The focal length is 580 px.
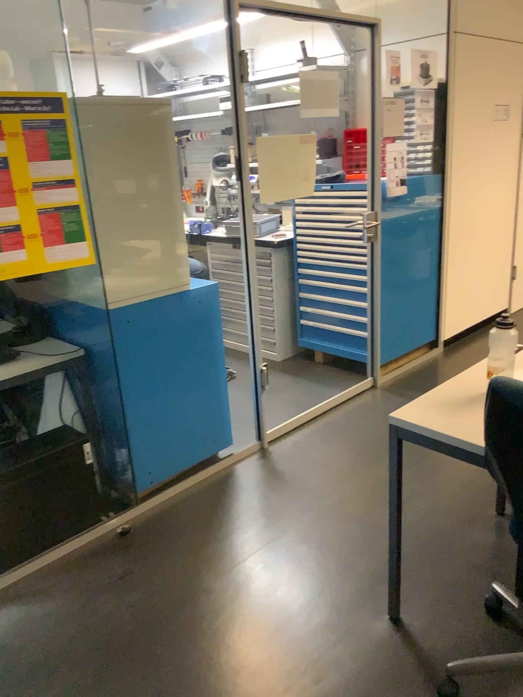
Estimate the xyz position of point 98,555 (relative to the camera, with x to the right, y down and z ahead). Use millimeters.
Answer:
(-643, 851, 2291)

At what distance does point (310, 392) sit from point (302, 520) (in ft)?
4.40

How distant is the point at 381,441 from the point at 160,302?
4.60 ft

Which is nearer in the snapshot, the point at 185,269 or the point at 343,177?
the point at 185,269

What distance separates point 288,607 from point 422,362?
2.53 meters

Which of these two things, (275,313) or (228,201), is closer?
(275,313)

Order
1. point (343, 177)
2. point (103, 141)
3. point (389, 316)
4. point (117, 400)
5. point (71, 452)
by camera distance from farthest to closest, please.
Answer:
point (343, 177)
point (389, 316)
point (117, 400)
point (71, 452)
point (103, 141)

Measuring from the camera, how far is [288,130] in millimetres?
4004

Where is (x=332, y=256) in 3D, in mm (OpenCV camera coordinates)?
(476, -561, 3820)

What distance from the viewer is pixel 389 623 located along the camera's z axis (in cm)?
185

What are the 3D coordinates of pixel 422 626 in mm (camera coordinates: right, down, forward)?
(516, 910, 1843)

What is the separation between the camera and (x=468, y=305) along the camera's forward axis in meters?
4.47

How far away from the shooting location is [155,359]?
2.53 metres

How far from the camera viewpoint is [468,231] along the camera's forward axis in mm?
4273

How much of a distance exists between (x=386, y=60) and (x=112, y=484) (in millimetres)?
2711

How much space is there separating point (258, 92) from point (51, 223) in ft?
8.86

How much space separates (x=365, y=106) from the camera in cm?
411

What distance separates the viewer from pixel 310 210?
3861 mm

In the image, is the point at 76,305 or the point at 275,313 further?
the point at 275,313

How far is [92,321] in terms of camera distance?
2332 mm

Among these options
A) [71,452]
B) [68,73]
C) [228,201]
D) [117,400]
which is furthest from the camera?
[228,201]

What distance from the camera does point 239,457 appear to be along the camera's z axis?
9.66 ft

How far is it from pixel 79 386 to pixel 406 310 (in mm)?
2292
